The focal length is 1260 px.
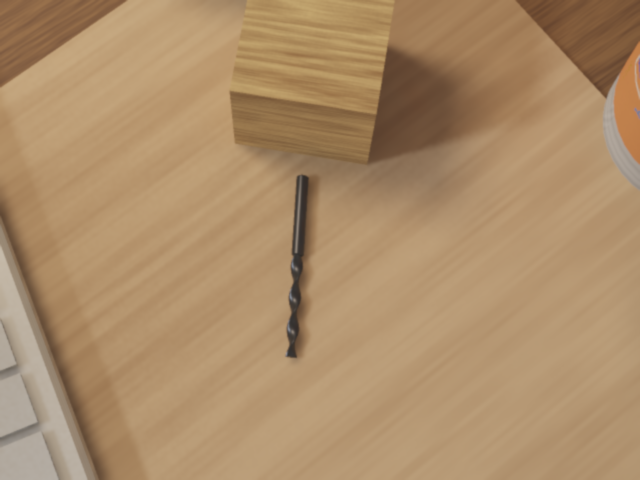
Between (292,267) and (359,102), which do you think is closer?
(359,102)

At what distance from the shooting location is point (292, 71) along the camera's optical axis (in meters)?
0.380

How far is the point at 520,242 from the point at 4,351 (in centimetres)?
16.8

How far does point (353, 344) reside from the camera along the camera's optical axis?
15.85 inches

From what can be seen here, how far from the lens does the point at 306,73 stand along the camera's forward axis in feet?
1.248

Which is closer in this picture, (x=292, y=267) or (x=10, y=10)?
(x=292, y=267)

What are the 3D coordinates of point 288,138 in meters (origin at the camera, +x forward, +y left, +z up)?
(0.408, 0.010, 0.033)

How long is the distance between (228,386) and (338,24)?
0.118m

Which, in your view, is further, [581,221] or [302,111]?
[581,221]

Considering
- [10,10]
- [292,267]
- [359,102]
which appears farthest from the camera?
[10,10]

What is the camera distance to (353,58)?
1.254 feet

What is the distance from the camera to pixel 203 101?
0.425 m

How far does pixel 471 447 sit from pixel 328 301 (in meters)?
0.065

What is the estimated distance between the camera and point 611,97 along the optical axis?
16.47 inches

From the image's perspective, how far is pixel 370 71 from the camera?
0.381 metres

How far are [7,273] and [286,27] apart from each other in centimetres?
11.5

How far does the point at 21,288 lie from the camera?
0.392 m

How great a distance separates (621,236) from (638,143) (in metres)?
0.034

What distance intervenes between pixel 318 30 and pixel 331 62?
0.037 feet

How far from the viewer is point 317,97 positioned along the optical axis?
1.241 feet

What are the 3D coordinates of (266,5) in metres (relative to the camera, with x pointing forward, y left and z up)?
(0.386, 0.016, 0.072)

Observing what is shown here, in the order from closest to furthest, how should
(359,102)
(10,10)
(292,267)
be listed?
(359,102)
(292,267)
(10,10)

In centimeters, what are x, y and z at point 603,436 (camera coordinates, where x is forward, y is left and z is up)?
(39.7, -8.9, -6.2)
